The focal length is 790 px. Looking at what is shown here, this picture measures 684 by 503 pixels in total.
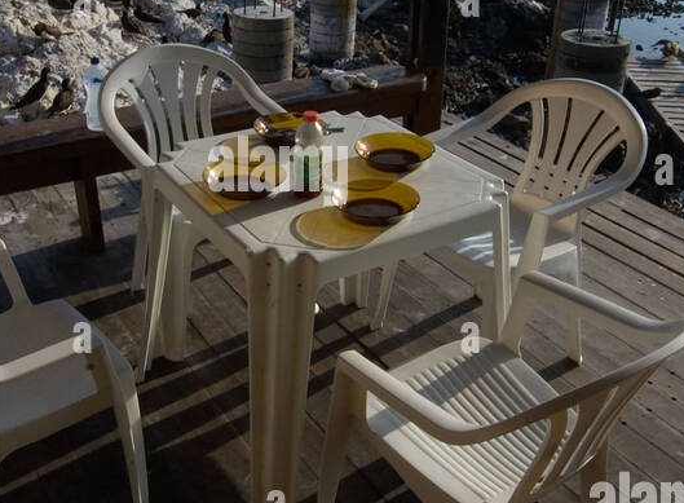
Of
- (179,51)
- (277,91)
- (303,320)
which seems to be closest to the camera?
(303,320)

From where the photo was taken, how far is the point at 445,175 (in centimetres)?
288

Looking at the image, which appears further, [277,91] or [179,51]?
[277,91]

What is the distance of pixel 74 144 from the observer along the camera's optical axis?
3612 mm

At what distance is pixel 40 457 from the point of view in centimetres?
280

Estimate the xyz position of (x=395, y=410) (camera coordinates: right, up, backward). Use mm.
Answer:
(133, -425, -2144)

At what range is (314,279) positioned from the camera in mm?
2234

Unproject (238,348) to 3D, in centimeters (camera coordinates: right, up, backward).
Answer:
(-47, -42, -344)

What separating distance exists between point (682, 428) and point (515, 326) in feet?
3.40

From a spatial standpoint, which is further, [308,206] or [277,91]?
[277,91]

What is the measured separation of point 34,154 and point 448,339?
6.86 ft

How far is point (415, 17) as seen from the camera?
4631mm

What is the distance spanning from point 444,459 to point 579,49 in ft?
41.8

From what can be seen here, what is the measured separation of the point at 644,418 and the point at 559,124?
131 cm

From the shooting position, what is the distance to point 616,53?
44.5 feet

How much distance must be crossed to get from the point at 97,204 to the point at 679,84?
53.9ft

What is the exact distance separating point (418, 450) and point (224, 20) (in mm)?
13371

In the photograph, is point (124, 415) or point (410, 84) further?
point (410, 84)

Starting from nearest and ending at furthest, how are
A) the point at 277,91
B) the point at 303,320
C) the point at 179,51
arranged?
the point at 303,320 → the point at 179,51 → the point at 277,91

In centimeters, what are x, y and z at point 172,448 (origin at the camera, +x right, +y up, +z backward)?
(-64, -73, -291)

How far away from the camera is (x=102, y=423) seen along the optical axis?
2983 millimetres

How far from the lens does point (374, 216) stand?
2.51 metres

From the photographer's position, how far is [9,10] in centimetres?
1127
